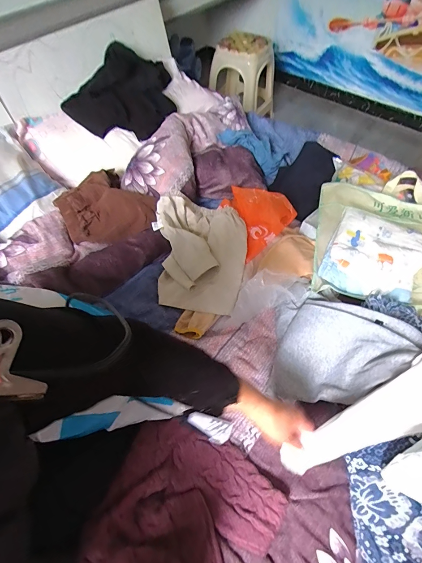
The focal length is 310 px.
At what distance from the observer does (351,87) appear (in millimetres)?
2157

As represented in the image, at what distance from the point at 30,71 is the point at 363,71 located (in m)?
2.031

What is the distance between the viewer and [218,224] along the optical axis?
2.657 feet

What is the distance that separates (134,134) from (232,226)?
548mm

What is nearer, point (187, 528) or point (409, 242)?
point (187, 528)

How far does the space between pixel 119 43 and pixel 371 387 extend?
1450 millimetres

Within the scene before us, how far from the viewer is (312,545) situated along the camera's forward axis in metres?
0.496

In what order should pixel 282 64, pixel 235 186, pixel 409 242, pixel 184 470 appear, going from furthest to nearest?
pixel 282 64, pixel 235 186, pixel 409 242, pixel 184 470

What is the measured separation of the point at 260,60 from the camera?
5.646 feet

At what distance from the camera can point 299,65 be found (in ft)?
7.368

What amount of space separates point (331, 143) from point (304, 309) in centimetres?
69.5

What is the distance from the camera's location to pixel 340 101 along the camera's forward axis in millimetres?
2292

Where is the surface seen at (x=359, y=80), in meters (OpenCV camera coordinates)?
(1.012, -1.369, 2.094)

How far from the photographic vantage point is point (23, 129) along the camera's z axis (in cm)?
101.5

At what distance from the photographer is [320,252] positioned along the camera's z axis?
762 millimetres

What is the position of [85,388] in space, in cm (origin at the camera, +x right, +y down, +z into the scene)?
(-12.8, 11.0, 31.5)

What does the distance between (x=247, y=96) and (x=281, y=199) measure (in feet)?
4.349

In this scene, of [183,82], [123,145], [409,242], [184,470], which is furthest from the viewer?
[183,82]

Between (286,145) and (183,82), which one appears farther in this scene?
(183,82)

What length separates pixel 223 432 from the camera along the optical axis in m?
0.433

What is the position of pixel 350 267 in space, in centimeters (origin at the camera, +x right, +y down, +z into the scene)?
(33.3, -3.3, 73.1)

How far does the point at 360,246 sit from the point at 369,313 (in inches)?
7.65

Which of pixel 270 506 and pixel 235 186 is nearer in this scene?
pixel 270 506
